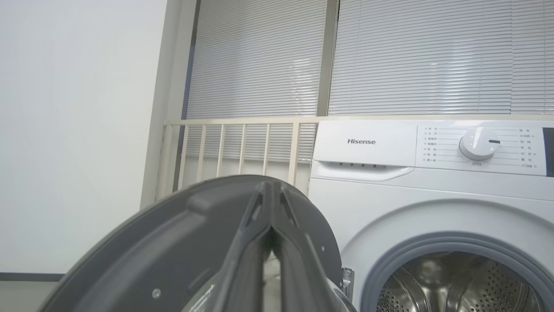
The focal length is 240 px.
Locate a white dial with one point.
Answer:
(479,143)

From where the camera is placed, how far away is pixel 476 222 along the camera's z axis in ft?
1.39

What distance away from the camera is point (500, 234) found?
0.41m

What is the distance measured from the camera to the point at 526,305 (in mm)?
429

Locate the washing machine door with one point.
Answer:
(166, 253)

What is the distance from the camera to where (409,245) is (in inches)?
18.24

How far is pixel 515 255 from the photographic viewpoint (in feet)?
1.28

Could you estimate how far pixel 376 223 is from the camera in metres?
0.50

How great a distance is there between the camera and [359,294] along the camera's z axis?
19.37 inches

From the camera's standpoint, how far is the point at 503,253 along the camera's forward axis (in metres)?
0.40

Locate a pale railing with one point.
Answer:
(231,145)
